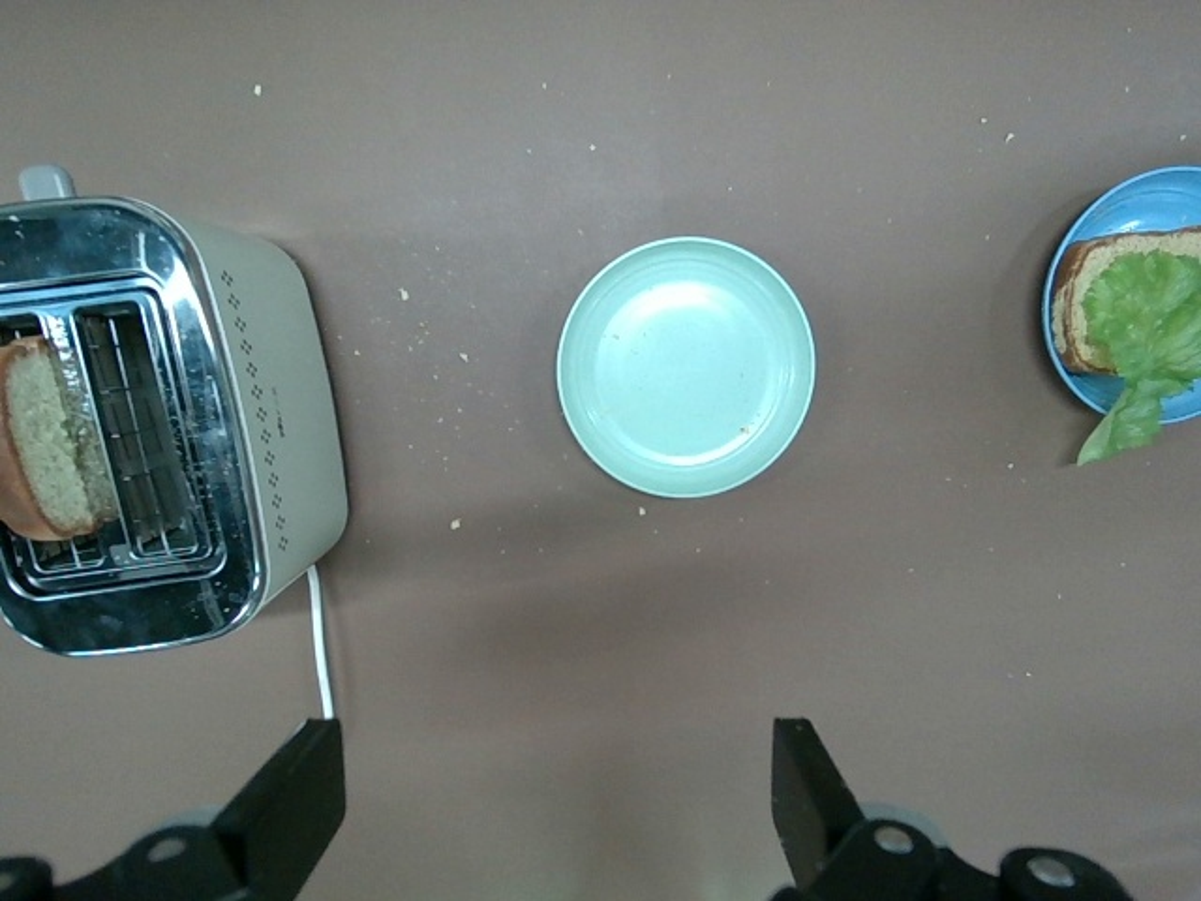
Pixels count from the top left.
**If this picture were rotated 180 degrees, would the toaster end up to the right or left of the lettuce?**
Right

**To narrow the gap between the lettuce and the toaster by nudging only the toaster, which side of the toaster do you touch, right or left, in the camera's view?**
Left

